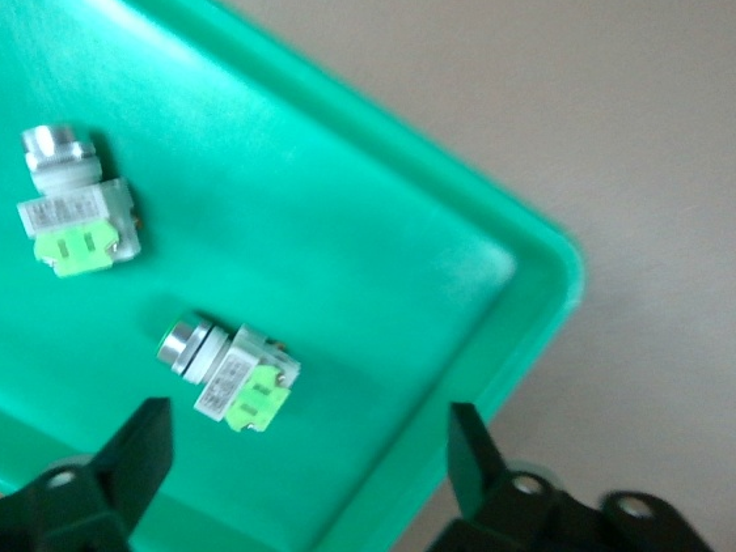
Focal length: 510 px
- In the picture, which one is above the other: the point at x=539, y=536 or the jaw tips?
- the jaw tips
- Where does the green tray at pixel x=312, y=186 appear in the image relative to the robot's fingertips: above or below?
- above
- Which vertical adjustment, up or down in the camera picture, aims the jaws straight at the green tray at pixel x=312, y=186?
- up
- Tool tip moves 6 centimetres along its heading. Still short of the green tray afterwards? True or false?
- true
